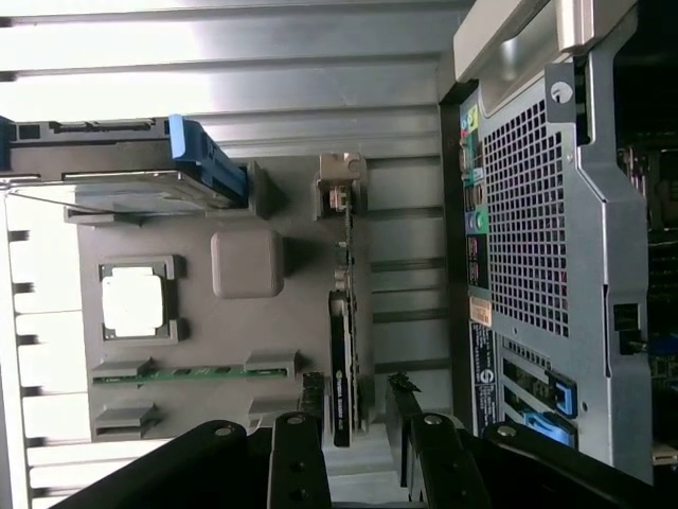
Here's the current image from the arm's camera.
Q1. Along the viewing direction, how far away is the gpu near (341, 366)?
A1. From where the picture was taken, the gpu near (341, 366) is about 9.6 inches away.

Q2. depth of the spot at pixel (171, 323)
A2. From the look of it, the spot at pixel (171, 323) is 12.0 inches from the camera.

Q3. From the camera's point of view, is the spot at pixel (37, 451) or the spot at pixel (533, 415) farther away?
A3. For the spot at pixel (533, 415) versus the spot at pixel (37, 451), the deeper object is the spot at pixel (37, 451).

Q4. Tell me if the spot at pixel (364, 193) is nearer to the camera than 6 inches.
A4. no

Q5. Looking at this photo, what's the depth of the spot at pixel (373, 197)?
A5. Seen from the camera, the spot at pixel (373, 197) lies at a depth of 12.8 inches.

Q6. Report the point-to-point distance between the spot at pixel (364, 193) and the gpu near (341, 366).
A6. The direct distance between the spot at pixel (364, 193) and the gpu near (341, 366) works out to 5.4 inches.

Q7. Find the distance between the spot at pixel (145, 67) and the camera.
A7. The spot at pixel (145, 67) sits 12.5 inches from the camera.

